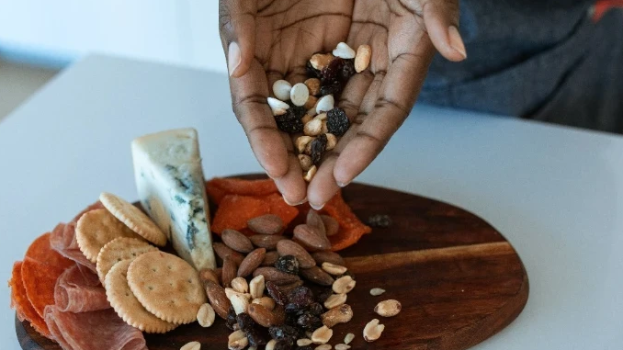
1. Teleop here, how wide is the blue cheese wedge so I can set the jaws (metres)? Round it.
Around 0.04 m, I'd say.
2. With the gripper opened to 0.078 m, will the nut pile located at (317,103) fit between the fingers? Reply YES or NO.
YES
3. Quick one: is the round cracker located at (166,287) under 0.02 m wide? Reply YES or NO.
NO
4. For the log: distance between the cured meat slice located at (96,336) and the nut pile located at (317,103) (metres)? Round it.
Close to 0.22 m.
